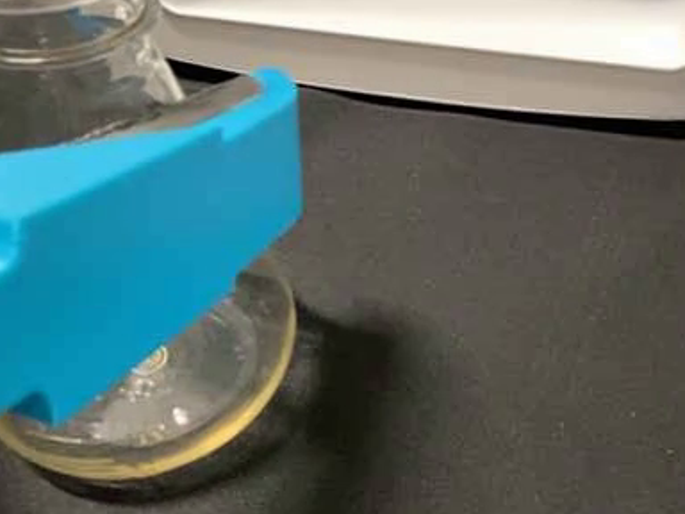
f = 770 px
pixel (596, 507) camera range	19 cm
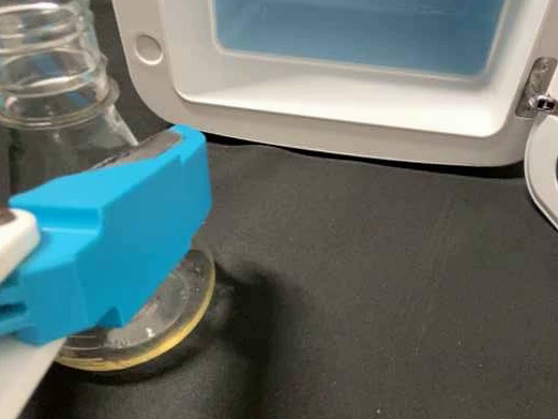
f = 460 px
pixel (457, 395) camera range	19 cm
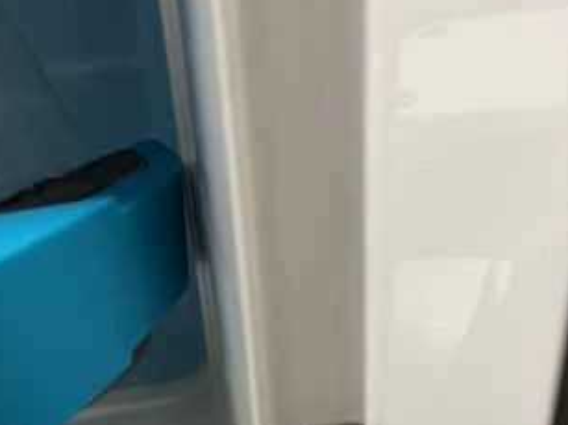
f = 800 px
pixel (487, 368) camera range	8 cm
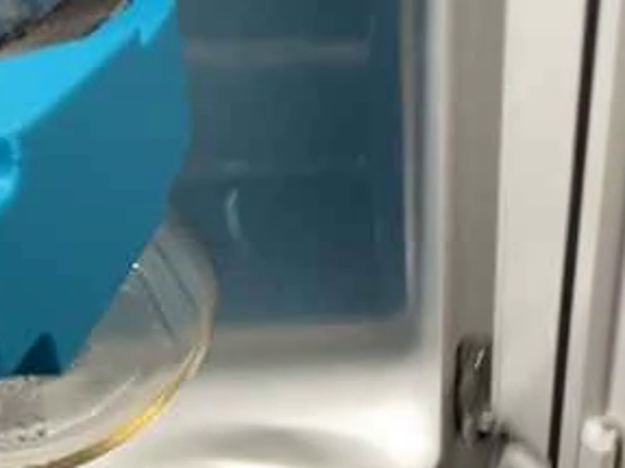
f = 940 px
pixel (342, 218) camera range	42 cm
